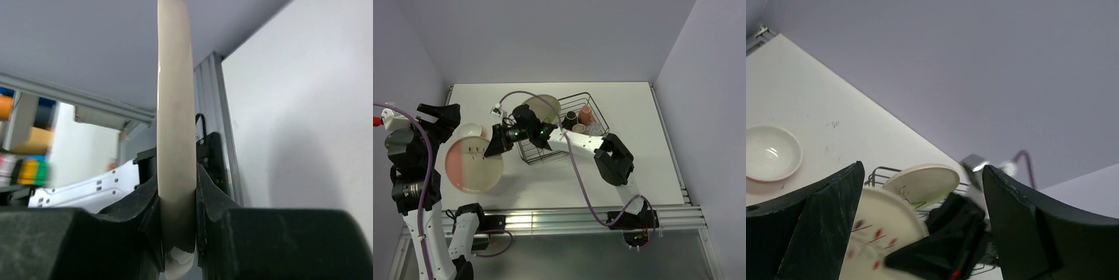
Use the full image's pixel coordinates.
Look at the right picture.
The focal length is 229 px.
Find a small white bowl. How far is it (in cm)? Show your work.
Location: (770, 153)
Edges: (774, 126), (774, 180)
Size in pixels = 180 - 126 = 54 px
Physical size: about 10.9 cm
Distance from the camera = focal length * physical size / size in pixels = 229 * 10.9 / 54 = 46.2 cm
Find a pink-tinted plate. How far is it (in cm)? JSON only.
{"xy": [877, 224], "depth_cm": 24.8}
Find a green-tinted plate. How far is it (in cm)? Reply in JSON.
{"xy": [924, 182], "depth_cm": 56.4}
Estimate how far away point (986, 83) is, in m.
0.670
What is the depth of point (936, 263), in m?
0.273
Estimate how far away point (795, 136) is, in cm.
53.5
